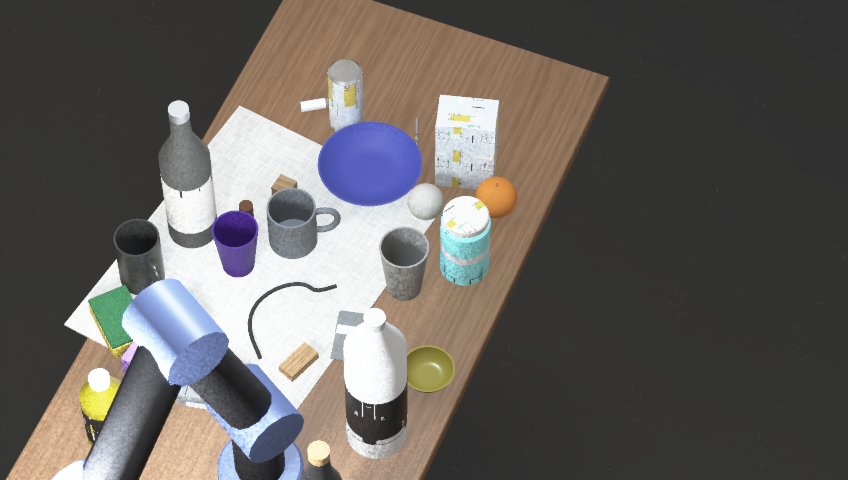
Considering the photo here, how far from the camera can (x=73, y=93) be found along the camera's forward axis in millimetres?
4735

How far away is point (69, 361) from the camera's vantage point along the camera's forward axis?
4.398m

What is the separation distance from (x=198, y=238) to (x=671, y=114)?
4.168ft

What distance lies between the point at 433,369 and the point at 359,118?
0.456 metres

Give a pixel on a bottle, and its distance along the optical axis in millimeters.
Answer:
[375,386], 3416 millimeters

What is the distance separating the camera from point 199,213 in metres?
3.715

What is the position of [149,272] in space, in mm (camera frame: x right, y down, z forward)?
(-408, 48, 3693)

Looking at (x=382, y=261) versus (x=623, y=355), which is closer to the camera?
(x=382, y=261)

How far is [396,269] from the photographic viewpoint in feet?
11.967

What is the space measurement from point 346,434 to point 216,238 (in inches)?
14.25

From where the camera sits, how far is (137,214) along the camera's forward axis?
4578mm

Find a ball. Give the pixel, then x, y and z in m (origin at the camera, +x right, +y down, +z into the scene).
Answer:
[425,201], at (0.002, -0.059, 3.774)

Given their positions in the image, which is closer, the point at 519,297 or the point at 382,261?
the point at 382,261

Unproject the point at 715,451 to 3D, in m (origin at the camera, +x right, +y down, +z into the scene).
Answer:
(0.505, 0.366, 4.302)

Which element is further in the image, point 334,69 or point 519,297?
point 519,297

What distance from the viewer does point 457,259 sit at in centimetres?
369.2

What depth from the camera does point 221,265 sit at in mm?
3768

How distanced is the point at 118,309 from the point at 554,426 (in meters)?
0.965

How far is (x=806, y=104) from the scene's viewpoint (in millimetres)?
4730
